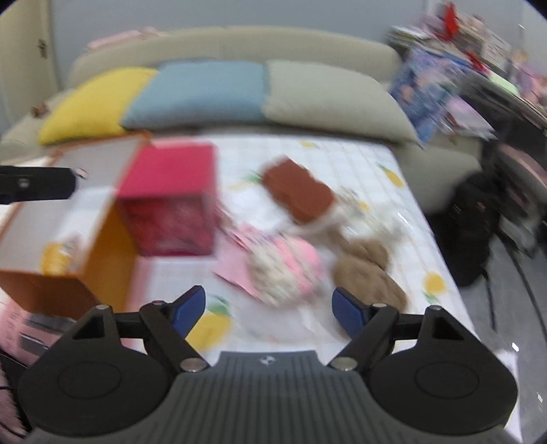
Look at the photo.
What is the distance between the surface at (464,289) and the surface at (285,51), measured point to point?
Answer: 136.9 cm.
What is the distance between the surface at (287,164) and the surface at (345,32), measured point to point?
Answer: 132.7 cm.
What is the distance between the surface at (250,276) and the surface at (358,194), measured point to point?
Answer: 28.3 cm.
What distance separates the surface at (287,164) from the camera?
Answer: 41.6 cm.
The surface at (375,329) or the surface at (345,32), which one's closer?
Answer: The surface at (375,329).
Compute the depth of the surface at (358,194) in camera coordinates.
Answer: 47.9 cm.
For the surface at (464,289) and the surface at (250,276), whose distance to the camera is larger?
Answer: The surface at (464,289).
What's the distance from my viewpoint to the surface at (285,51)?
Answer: 107.0 cm.
